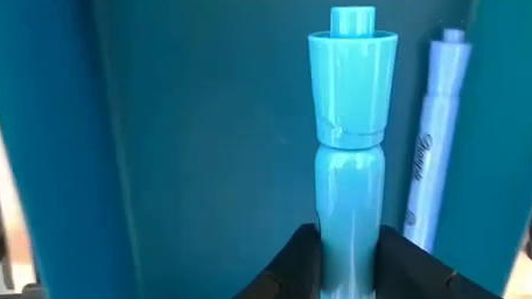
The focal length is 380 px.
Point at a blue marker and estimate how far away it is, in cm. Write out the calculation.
Pixel: (449, 51)
Edges: (418, 136), (450, 142)
Size in the image = √((450 - 418)² + (142 - 136)²) = 33 px
True size ≈ 1.6 cm
Depth = focal length · true size / size in the image = 380 · 1.6 / 33 = 18.4 cm
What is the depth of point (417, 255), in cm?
8.4
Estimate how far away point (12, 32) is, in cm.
10.9
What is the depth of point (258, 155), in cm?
19.5
